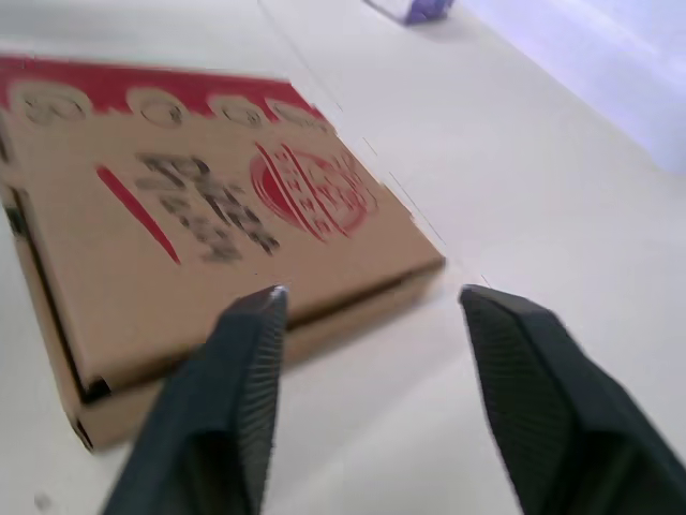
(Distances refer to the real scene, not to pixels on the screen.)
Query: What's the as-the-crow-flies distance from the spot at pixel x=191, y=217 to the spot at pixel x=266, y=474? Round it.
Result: roughly 0.13 m
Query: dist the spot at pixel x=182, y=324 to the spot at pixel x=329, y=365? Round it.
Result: roughly 0.08 m
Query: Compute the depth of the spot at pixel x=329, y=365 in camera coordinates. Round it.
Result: roughly 0.21 m
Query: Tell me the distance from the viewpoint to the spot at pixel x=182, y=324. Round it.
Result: roughly 0.15 m
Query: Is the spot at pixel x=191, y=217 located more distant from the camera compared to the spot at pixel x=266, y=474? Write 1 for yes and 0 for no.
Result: 1
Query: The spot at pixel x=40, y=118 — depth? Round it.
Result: roughly 0.19 m
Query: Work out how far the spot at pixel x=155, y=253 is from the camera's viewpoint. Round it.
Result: roughly 0.16 m
